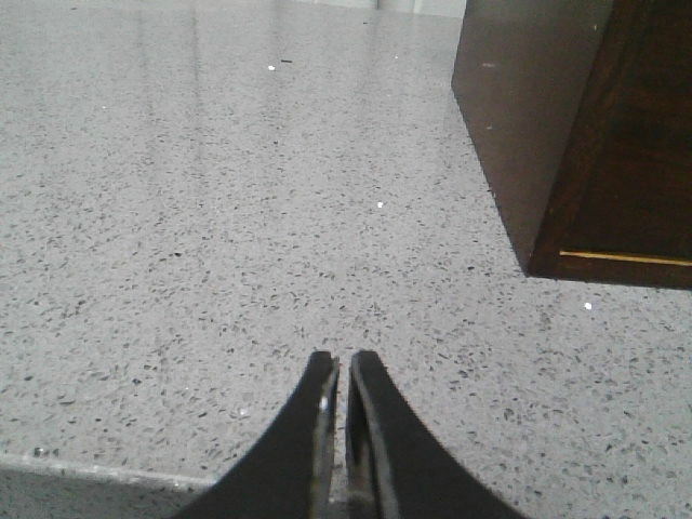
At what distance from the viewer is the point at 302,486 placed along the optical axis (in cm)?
6.4

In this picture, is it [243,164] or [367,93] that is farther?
[367,93]

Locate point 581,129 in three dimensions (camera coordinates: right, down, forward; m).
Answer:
(0.085, -0.038, 0.193)

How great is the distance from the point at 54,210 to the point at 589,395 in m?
0.229

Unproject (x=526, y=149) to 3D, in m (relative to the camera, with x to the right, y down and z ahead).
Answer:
(0.081, -0.039, 0.241)

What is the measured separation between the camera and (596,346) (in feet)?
0.627

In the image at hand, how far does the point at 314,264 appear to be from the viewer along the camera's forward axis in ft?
0.723

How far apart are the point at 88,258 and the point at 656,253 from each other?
23.0 centimetres

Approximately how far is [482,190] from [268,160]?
11.9 centimetres

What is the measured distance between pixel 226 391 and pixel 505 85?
216 millimetres

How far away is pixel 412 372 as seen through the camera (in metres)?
0.175

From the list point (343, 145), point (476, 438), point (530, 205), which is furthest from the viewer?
point (343, 145)

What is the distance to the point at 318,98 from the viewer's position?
388 millimetres

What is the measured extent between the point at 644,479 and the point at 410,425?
109 millimetres

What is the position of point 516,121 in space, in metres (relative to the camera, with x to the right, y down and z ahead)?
(0.083, -0.056, 0.260)

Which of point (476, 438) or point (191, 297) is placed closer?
point (476, 438)

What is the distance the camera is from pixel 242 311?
19.4 cm

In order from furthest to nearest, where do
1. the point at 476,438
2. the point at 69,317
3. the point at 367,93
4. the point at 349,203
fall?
the point at 367,93 → the point at 349,203 → the point at 69,317 → the point at 476,438

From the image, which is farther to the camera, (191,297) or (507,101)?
(507,101)

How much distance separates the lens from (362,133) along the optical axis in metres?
0.340

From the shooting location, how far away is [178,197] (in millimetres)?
258

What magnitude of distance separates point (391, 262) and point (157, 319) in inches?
3.77

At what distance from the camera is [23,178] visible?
0.261 metres
